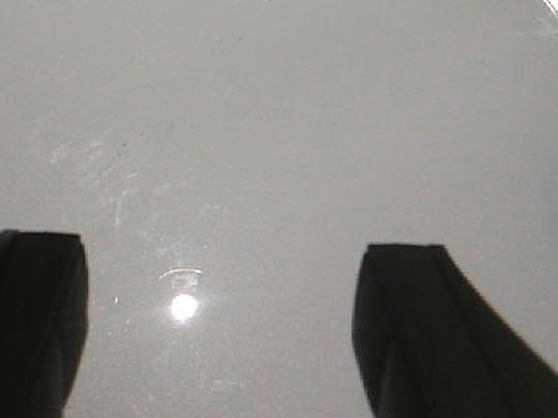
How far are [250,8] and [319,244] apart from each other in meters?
0.203

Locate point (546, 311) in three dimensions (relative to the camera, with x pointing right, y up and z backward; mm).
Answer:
(121, -45, -346)

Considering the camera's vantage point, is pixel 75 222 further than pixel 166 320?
Yes

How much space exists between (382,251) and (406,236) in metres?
0.266

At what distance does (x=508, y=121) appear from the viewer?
0.417 metres

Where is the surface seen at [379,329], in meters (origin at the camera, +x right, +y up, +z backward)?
(0.014, -0.016, -0.103)

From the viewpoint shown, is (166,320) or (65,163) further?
(65,163)

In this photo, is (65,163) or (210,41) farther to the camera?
(210,41)

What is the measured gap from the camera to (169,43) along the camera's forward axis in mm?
477

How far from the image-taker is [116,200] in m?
0.399

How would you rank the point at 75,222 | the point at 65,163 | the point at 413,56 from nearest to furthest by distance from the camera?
the point at 75,222, the point at 65,163, the point at 413,56

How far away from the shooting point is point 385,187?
39.4 cm

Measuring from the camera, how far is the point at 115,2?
51.0 centimetres

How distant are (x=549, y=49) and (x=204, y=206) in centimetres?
23.5

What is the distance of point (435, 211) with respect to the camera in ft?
1.253

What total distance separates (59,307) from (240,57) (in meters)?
0.384

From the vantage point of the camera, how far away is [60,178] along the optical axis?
0.410 m

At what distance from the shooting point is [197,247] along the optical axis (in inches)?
14.86

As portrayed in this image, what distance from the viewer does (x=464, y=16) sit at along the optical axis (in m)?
0.474

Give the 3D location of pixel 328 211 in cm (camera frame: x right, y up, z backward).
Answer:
(2.6, -0.1, -38.6)

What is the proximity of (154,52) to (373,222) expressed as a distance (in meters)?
0.196

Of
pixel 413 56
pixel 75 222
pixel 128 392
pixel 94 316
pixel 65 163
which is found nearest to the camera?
pixel 128 392

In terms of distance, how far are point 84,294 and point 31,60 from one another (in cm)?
40.3
